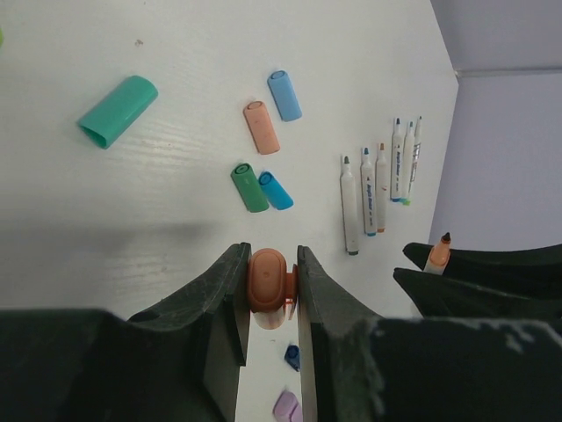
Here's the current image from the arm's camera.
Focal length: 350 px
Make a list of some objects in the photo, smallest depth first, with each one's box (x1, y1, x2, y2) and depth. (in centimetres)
1. green marker cap: [78, 76, 158, 149], 12.2 cm
2. green marker cap: [231, 164, 269, 213], 19.3 cm
3. blue marker cap: [268, 70, 302, 121], 20.5 cm
4. blue marker cap: [259, 171, 294, 210], 22.0 cm
5. blue marker cap: [285, 345, 300, 372], 28.8 cm

